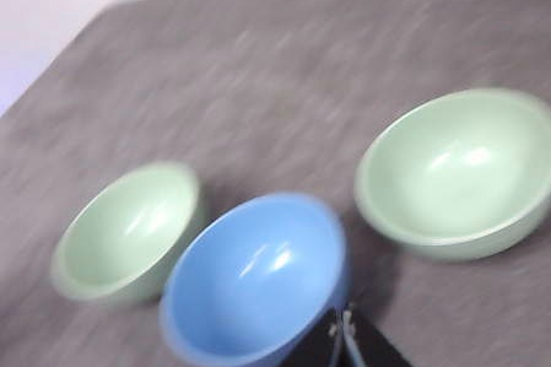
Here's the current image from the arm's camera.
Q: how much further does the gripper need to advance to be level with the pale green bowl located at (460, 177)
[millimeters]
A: About 292 mm along the axis.
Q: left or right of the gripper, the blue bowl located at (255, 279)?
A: I'd say left.
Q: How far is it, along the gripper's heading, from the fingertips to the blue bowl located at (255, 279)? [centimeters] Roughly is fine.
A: The blue bowl located at (255, 279) is 27 cm ahead.
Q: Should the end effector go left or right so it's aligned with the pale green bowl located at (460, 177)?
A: Right.
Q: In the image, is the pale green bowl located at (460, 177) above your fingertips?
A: Yes.
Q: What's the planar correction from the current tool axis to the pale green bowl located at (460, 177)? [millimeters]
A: To line the gripper up with the pale green bowl located at (460, 177) in its own frame, it should move 91 mm to the right and 54 mm down.
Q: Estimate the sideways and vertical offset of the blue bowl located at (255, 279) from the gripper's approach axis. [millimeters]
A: In the end effector's frame, pointing the fingers straight at the blue bowl located at (255, 279) calls for a shift of 68 mm to the left and 132 mm down.
